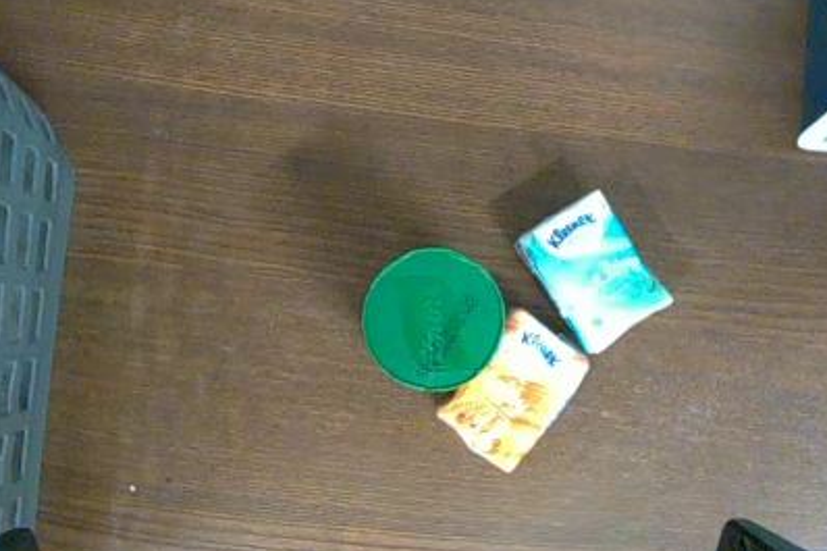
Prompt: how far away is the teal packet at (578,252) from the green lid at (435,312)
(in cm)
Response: It's about 10.1 centimeters.

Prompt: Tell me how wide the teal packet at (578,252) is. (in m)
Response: It measures about 0.050 meters.

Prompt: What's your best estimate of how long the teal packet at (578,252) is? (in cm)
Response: Around 7.2 centimeters, longest side.

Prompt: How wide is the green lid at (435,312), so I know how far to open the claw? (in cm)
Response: 6.5 centimeters wide.

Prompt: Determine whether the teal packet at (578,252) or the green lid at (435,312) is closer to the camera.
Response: The closer one is the green lid.

